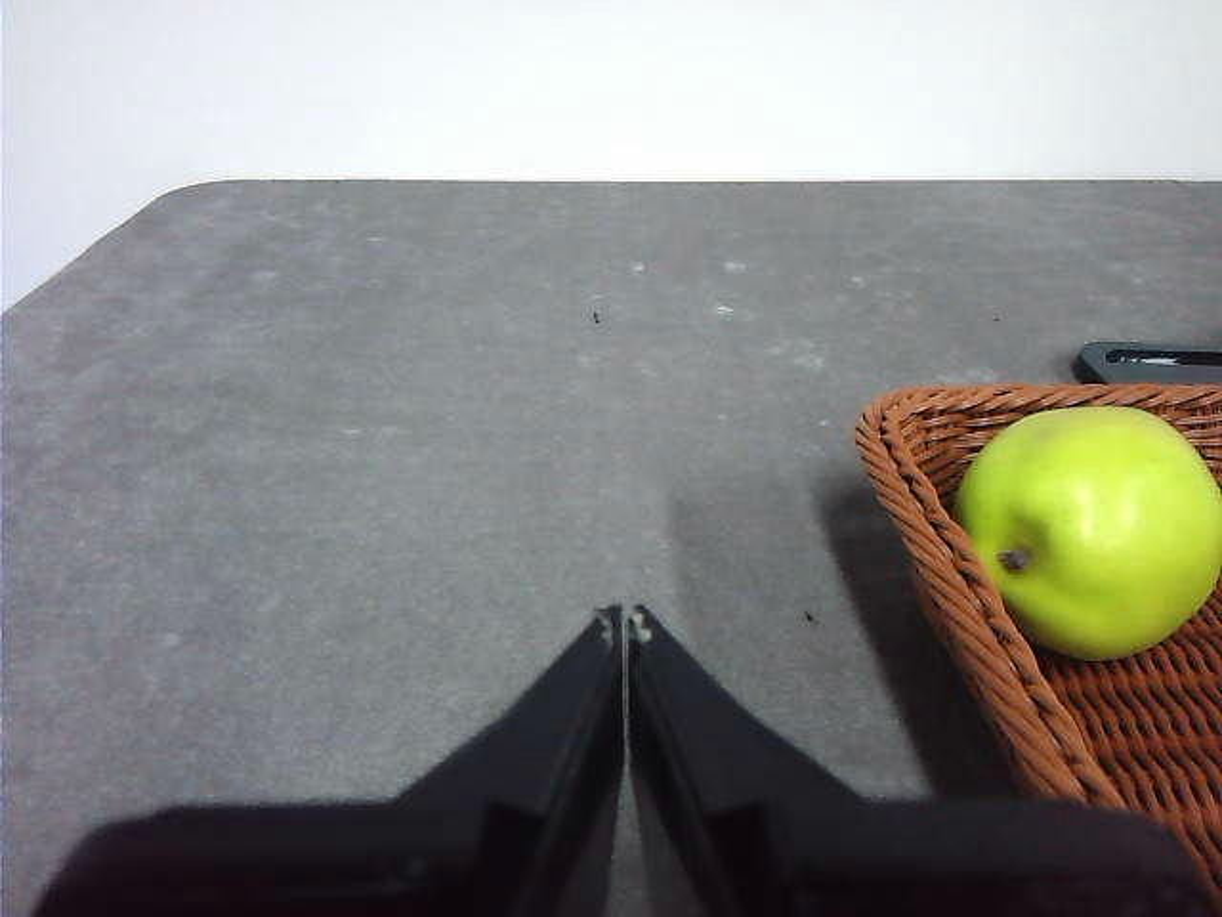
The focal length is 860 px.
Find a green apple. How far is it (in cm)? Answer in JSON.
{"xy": [1095, 530], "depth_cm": 23.0}
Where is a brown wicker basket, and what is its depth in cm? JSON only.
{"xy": [953, 574], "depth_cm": 22.3}
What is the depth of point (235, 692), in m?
0.270
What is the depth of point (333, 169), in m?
0.714
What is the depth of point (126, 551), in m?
0.326
